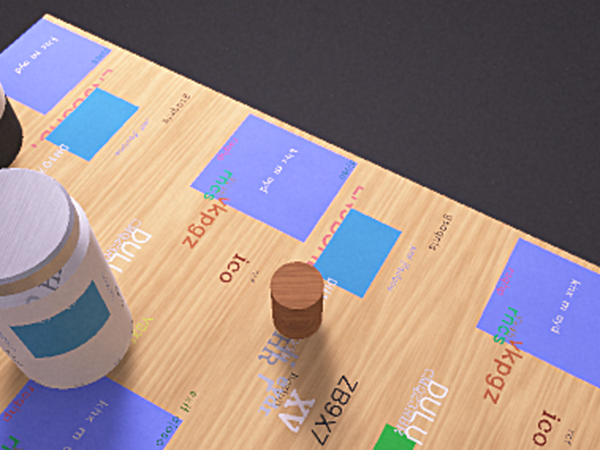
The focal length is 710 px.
I'm checking: the surface at (402, 49) further than 270 cm from the camera?
A) Yes B) No
B) No
Distance of the jar at (32, 276) relative to the cylinder at (296, 300)?
A) 16.0 cm B) 52.0 cm C) 28.9 cm D) 93.5 cm
A) 16.0 cm
State how much farther from the camera the cylinder at (296, 300) is than the jar at (32, 276).
A) 13.9 cm B) 9.3 cm
B) 9.3 cm
